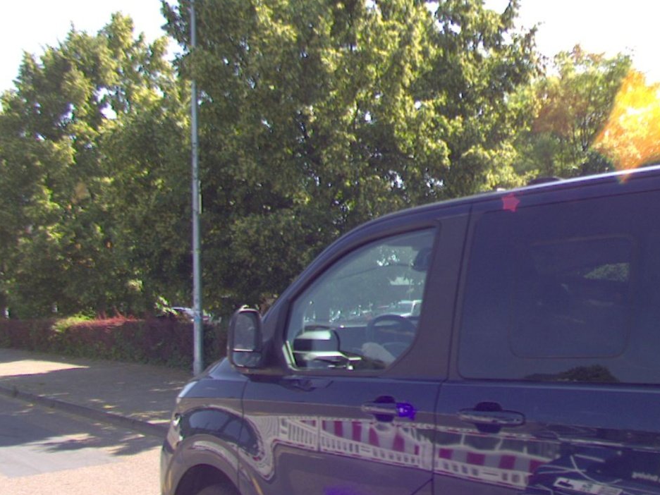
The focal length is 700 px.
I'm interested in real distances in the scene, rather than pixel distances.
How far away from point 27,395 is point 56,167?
12.3 meters

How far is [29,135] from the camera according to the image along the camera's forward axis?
25.1 m

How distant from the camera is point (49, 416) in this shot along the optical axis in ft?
37.4

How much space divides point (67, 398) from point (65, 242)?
10810 millimetres

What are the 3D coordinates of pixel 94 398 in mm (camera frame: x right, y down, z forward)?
(-3788, 2443, 12272)

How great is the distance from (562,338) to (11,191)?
81.8ft

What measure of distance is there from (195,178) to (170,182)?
1323 millimetres

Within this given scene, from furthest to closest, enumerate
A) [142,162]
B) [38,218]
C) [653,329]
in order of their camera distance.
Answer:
[38,218] → [142,162] → [653,329]

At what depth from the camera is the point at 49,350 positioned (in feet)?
73.2

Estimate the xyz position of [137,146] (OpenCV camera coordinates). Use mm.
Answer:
(-4094, -2110, 16587)

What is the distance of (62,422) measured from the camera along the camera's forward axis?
10491 mm

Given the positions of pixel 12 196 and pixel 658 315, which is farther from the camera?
pixel 12 196

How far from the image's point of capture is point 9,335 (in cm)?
2543

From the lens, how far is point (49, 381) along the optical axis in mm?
15225

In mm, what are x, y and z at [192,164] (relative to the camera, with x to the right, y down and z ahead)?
(-2691, -1603, 15157)

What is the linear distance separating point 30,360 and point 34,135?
7824mm

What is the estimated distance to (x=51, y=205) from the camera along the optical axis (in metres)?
23.5

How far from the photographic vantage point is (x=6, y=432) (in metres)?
9.79

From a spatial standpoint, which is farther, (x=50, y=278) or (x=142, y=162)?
(x=50, y=278)

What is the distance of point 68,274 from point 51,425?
45.7 ft

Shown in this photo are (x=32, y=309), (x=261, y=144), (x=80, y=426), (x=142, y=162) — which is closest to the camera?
(x=80, y=426)

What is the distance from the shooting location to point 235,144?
1244cm

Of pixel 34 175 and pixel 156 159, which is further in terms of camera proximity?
pixel 34 175
